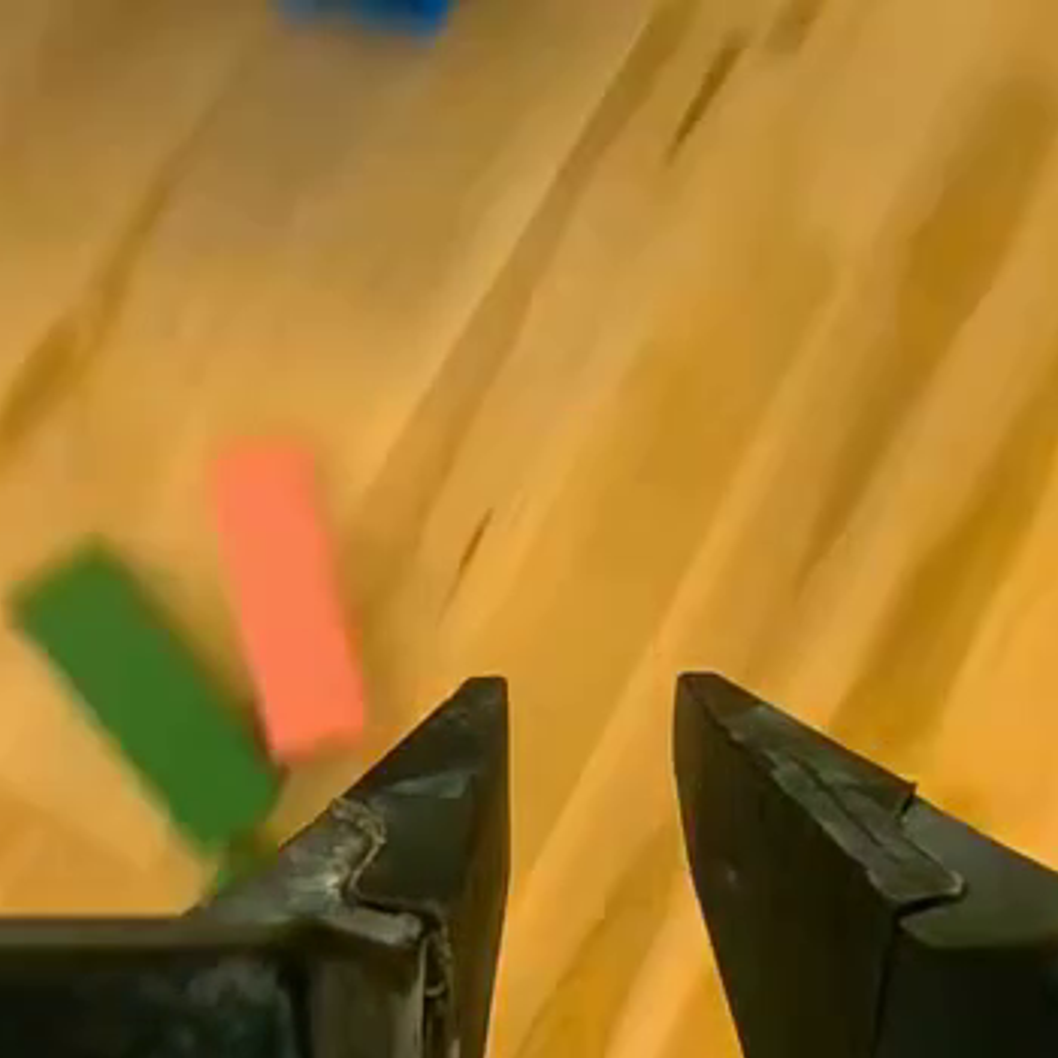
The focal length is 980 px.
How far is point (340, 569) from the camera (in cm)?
25.4
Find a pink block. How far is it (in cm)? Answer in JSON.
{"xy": [285, 593], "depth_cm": 23.7}
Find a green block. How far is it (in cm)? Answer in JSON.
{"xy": [146, 693], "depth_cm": 22.7}
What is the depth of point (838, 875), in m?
0.066
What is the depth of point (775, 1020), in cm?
7.8
